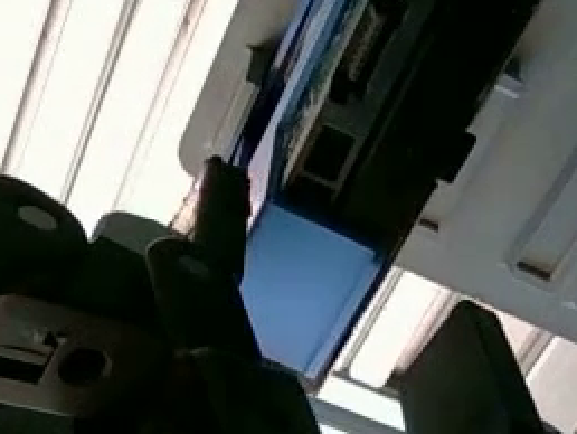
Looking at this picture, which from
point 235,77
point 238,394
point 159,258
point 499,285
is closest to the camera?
point 238,394

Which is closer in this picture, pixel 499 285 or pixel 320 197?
pixel 320 197

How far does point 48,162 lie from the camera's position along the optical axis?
0.306 meters

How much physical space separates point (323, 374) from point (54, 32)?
7.10 inches

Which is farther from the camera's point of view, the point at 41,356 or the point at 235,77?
the point at 235,77

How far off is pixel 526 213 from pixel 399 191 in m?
0.170

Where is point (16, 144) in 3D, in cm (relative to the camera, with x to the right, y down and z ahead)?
(-9.2, -2.4, 30.3)

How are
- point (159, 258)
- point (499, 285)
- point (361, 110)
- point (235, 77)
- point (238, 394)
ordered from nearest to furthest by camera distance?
point (238, 394) < point (159, 258) < point (361, 110) < point (235, 77) < point (499, 285)

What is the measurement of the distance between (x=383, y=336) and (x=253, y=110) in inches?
4.29

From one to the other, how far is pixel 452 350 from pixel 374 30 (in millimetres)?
50

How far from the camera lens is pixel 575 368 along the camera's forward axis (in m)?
0.334

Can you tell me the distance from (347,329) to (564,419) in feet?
0.739

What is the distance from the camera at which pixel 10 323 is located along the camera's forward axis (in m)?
0.095

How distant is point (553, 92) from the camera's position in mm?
286

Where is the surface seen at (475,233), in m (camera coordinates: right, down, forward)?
(0.063, 0.006, 0.303)

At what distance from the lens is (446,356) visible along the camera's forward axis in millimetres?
139

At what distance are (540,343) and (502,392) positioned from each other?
0.715 ft

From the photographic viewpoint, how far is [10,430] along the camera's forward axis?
100 millimetres

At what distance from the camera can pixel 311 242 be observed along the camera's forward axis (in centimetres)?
14.2

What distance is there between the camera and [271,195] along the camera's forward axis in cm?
14.2

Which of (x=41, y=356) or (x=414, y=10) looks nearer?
(x=41, y=356)

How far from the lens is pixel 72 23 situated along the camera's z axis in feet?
0.944

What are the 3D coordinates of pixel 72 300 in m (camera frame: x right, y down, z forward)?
(-0.025, 0.010, 0.100)
